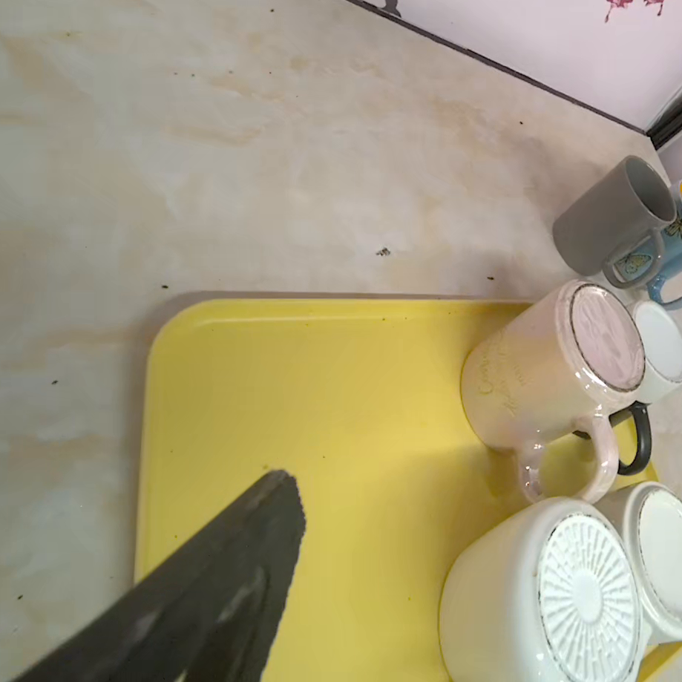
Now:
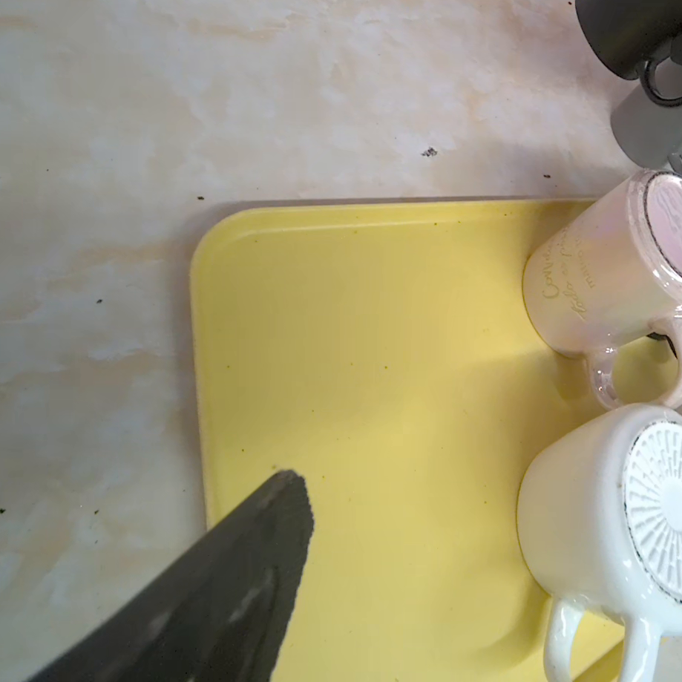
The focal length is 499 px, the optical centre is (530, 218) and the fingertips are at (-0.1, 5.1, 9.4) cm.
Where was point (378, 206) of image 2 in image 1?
[332, 300]
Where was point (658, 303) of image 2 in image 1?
[580, 402]
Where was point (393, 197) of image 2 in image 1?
[346, 292]
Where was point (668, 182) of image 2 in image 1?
[591, 293]
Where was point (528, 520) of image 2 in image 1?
[449, 618]
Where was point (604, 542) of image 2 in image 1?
[518, 635]
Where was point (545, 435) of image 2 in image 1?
[472, 530]
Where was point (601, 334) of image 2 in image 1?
[530, 430]
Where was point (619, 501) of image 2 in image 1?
[534, 590]
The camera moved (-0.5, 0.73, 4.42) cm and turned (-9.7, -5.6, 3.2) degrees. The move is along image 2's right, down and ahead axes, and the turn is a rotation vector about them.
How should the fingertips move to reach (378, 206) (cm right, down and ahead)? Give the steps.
Same point in image 1: (332, 300)
Lens distortion: small, but non-square pixels can throw off triangulation
Depth by eye ≈ 30.7 cm
Right of the camera = (x - centre x) * depth / focal length = (378 - 530) * 30.7 / 499 = -9.4 cm
Down from the camera = (y - centre y) * depth / focal length = (206 - 218) * 30.7 / 499 = -0.7 cm
From the fingertips = (right, down, depth) - fingertips = (-9.4, -0.7, 30.7) - (-0.1, 5.1, 9.4) = (-9.3, -5.8, 21.3) cm
Between the fingers? no
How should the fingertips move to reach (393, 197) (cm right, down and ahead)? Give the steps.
Same point in image 1: (346, 292)
Lens distortion: small, but non-square pixels can throw off triangulation
Depth by eye ≈ 33.3 cm
Right of the camera = (x - centre x) * depth / focal length = (393 - 530) * 33.3 / 499 = -9.1 cm
Down from the camera = (y - centre y) * depth / focal length = (197 - 218) * 33.3 / 499 = -1.4 cm
From the fingertips = (right, down, depth) - fingertips = (-9.1, -1.4, 33.3) - (-0.1, 5.1, 9.4) = (-9.0, -6.5, 23.9) cm
Between the fingers? no
